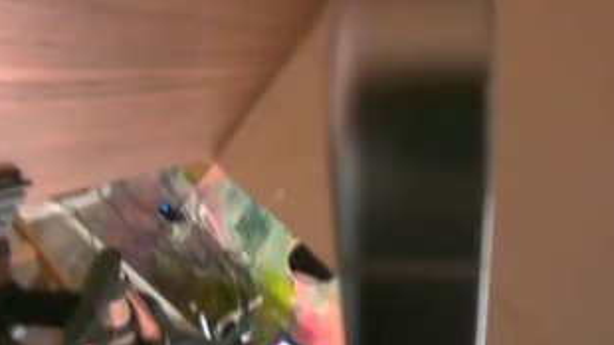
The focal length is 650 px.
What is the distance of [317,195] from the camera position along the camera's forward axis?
95.0cm

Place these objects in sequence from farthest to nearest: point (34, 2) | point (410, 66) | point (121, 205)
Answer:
point (121, 205), point (34, 2), point (410, 66)

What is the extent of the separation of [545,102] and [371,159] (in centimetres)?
78.9

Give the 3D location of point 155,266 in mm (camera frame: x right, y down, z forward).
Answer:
(-535, 347, 2434)

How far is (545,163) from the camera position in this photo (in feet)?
2.585

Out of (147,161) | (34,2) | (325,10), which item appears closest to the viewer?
(34,2)

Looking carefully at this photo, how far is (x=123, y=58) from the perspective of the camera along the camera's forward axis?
62.5cm

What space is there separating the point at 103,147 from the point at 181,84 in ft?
0.345

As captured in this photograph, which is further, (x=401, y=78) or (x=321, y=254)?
(x=321, y=254)

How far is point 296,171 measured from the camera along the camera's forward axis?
95.4 centimetres

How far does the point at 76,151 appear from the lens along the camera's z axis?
0.684 metres

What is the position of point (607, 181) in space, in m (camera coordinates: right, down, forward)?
(0.373, 0.008, 0.754)

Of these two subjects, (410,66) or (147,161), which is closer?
(410,66)

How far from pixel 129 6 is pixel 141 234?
194.8 cm

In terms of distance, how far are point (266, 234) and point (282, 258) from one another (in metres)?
0.106

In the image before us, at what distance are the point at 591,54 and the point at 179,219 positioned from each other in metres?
1.982

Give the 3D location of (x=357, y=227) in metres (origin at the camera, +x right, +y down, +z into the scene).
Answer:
(0.004, 0.004, 0.047)

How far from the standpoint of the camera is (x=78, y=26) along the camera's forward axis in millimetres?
548

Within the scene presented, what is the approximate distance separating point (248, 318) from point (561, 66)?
6.423ft

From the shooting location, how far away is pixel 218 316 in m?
2.417

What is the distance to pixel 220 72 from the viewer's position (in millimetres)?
798

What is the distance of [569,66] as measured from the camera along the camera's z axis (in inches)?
29.48

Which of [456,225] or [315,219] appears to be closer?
[456,225]
